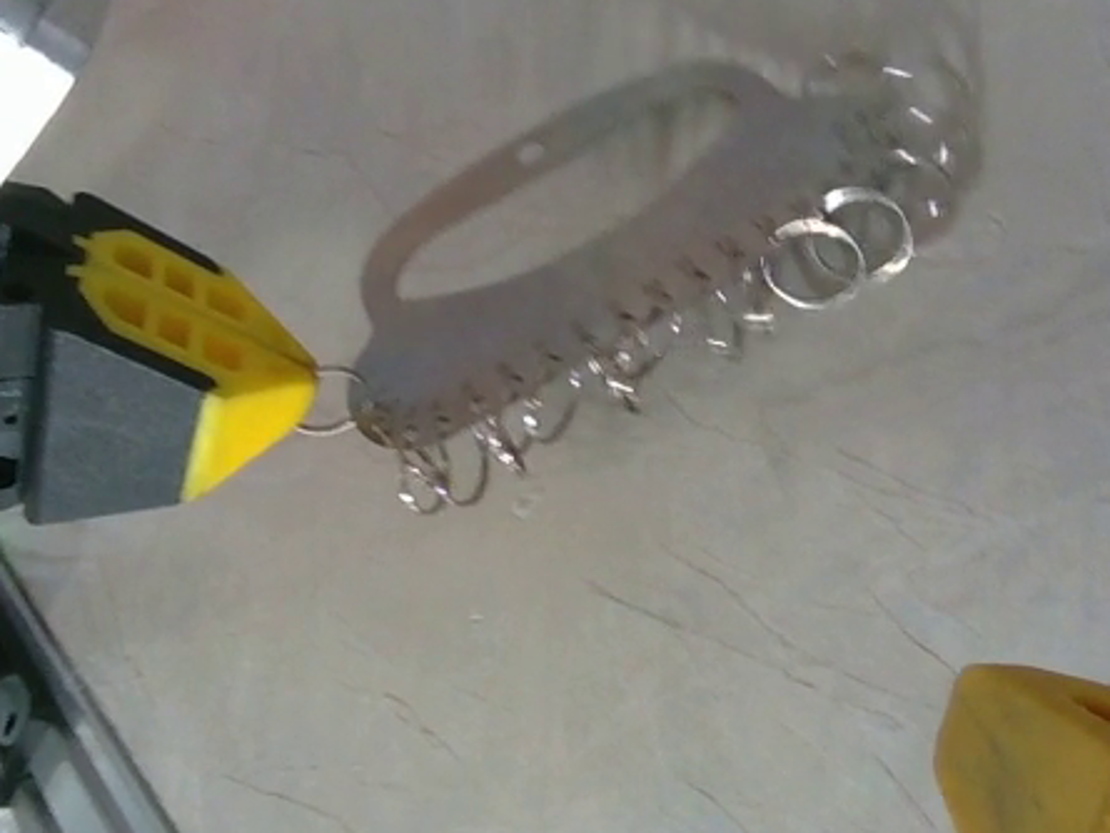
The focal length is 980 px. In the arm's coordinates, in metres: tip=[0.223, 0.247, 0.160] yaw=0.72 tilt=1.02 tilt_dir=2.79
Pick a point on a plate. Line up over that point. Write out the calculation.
Plate: at (644, 258)
Where the gripper would land: (892, 738)
Gap right in the picture ~ -0.043 m
Gap up in the picture ~ 0.127 m
Picture right, in the arm's axes = (cos(yaw), sin(yaw)) = (cos(0.72), sin(0.72)) = (0.752, 0.659)
Picture up, in the arm's axes = (-sin(yaw), cos(yaw)) = (-0.659, 0.752)
Move = gap right * picture right + gap up * picture up = -0.043 * (0.752, 0.659) + 0.127 * (-0.659, 0.752) = (-0.116, 0.067) m
New position = tip + move = (0.223, 0.247) + (-0.116, 0.067) = (0.107, 0.314) m
Distance to move = sqrt((-0.116)**2 + 0.067**2) = 0.134 m
Lined up to begin with (within 0.02 m)? 0.134 >= 0.02, so no
